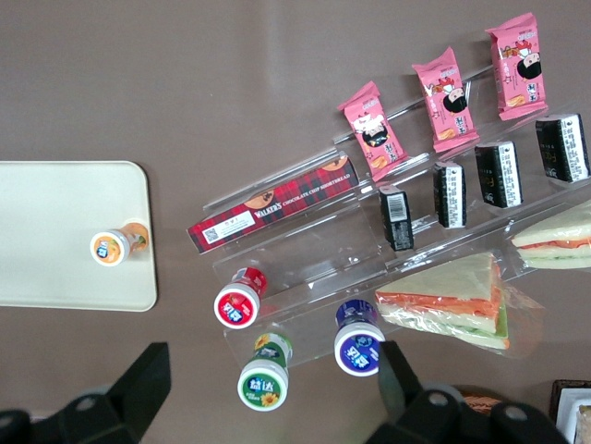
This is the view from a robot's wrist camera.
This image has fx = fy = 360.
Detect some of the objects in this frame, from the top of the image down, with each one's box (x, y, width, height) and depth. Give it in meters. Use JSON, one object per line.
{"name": "pink snack packet", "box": [486, 13, 61, 107], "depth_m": 0.439}
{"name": "pink snack packet", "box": [412, 47, 67, 106], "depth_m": 0.464}
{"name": "clear plastic display rack", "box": [204, 67, 387, 299], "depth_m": 0.575}
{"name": "pink snack packet", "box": [338, 81, 69, 100], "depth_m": 0.473}
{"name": "small black box", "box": [536, 114, 53, 68], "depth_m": 0.388}
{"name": "small black box", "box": [475, 142, 48, 66], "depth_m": 0.398}
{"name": "red plaid box", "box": [187, 156, 171, 97], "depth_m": 0.451}
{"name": "white tray", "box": [0, 161, 157, 151], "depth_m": 0.621}
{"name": "small black box", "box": [433, 162, 33, 66], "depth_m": 0.405}
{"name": "small black box", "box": [379, 185, 35, 66], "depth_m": 0.419}
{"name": "wrapped sandwich", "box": [511, 201, 80, 68], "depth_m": 0.363}
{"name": "white bottle orange label", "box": [90, 223, 59, 43], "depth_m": 0.532}
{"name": "wrapped sandwich", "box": [376, 253, 133, 97], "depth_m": 0.341}
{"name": "white bottle red label", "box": [214, 267, 53, 61], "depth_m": 0.436}
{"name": "white tray", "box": [556, 388, 35, 56], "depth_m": 0.569}

